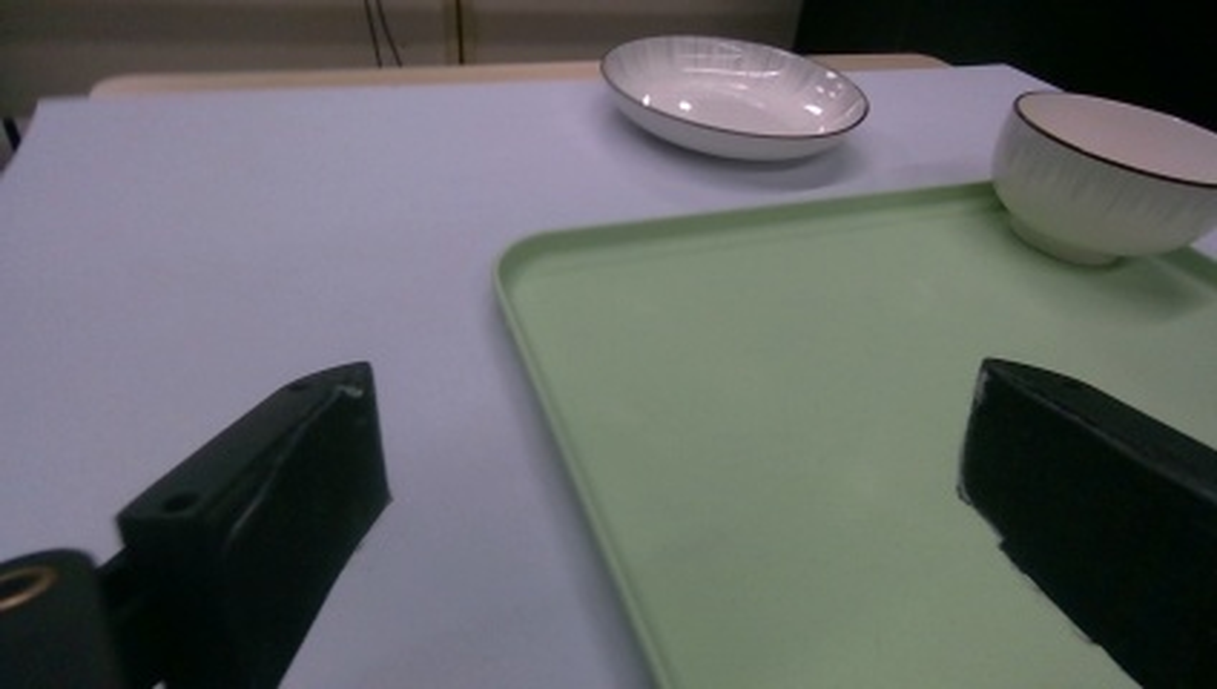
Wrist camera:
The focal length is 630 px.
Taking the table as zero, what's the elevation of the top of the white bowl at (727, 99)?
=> 0.030 meters
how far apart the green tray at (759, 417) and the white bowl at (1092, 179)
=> 0.210 meters
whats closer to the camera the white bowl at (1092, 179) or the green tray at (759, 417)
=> the green tray
